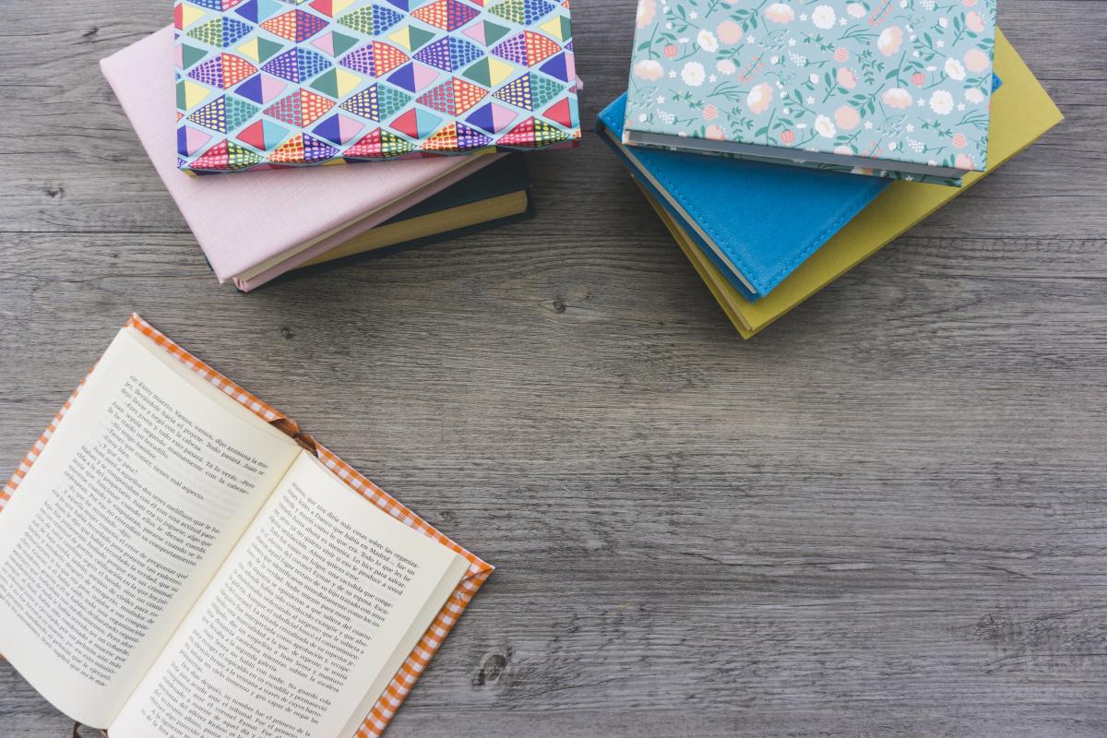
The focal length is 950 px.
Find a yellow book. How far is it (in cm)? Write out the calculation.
Location: (887, 208)
Opposite edges: (725, 308), (1047, 99)
Apparent span = sqrt((1047 - 725)**2 + (308 - 99)**2) = 384 px
Actual span ~ 22.5 cm
Distance = focal length * actual span / apparent span = 950 * 22.5 / 384 = 55.7 cm
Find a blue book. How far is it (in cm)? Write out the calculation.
Location: (745, 205)
Opposite edges: (597, 127), (834, 233)
Apparent span = sqrt((834 - 597)**2 + (233 - 127)**2) = 260 px
Actual span ~ 14.5 cm
Distance = focal length * actual span / apparent span = 950 * 14.5 / 260 = 53.0 cm
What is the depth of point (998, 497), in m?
0.597
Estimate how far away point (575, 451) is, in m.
0.588
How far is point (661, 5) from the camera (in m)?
0.521
